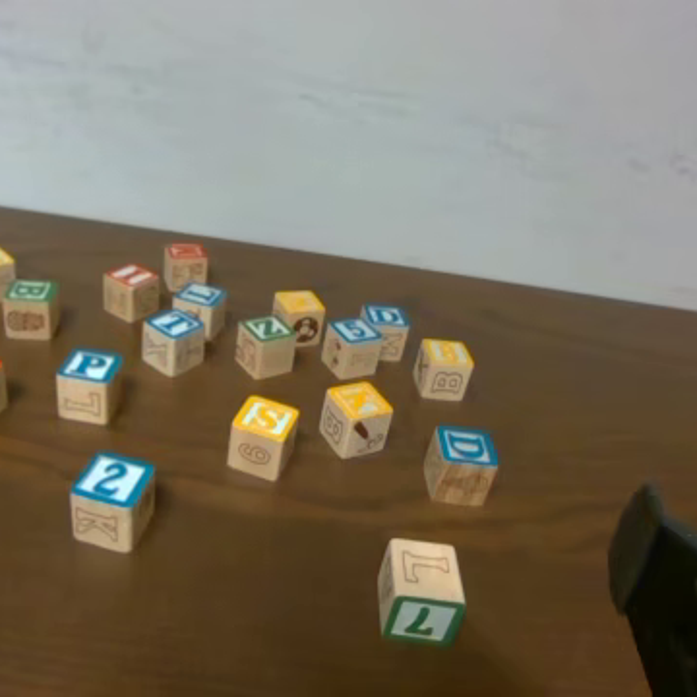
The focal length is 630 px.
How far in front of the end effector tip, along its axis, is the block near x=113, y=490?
156 mm.
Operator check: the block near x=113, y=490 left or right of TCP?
Left.
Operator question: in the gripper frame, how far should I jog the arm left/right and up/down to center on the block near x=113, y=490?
80 mm to the left, 105 mm down.
